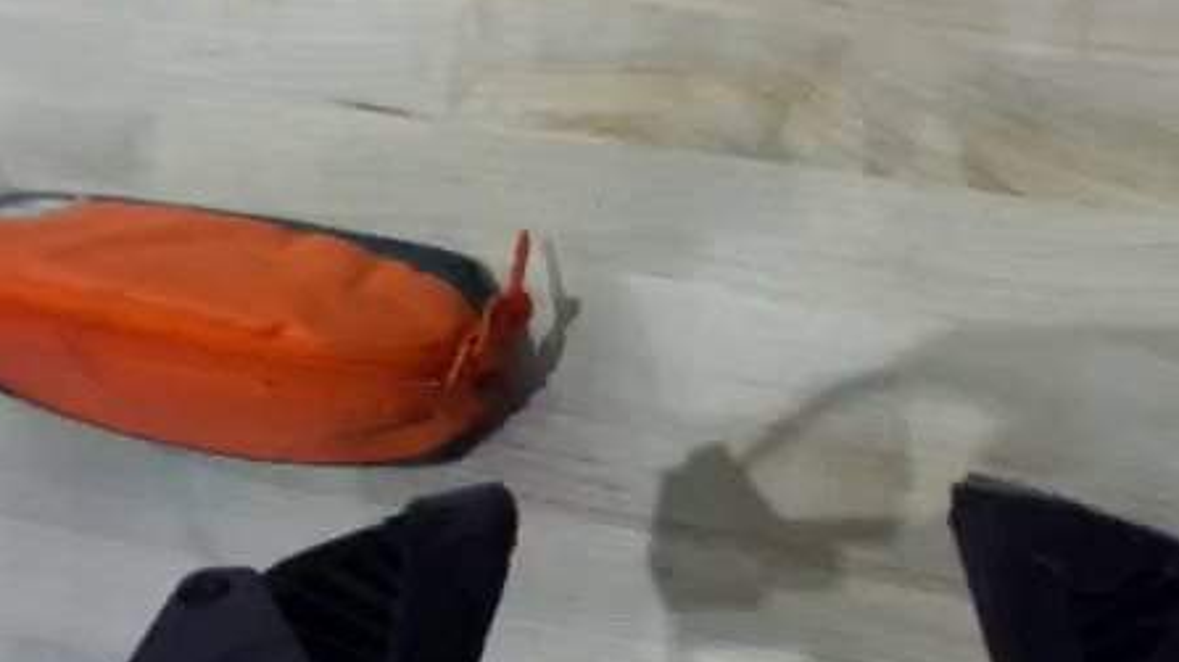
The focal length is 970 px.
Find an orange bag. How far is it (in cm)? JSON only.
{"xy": [230, 333], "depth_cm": 26.7}
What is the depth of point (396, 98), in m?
0.356
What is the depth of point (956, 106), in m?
0.323
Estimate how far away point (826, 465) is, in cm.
33.3
